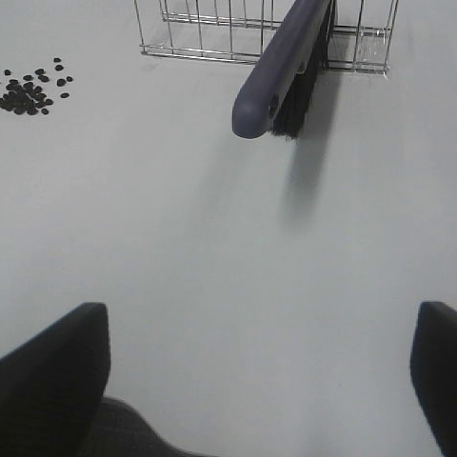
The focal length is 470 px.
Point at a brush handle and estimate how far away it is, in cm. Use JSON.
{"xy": [257, 104], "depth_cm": 32.7}
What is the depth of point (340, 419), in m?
0.33
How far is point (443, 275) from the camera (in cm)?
39.5
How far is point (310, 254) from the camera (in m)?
0.41
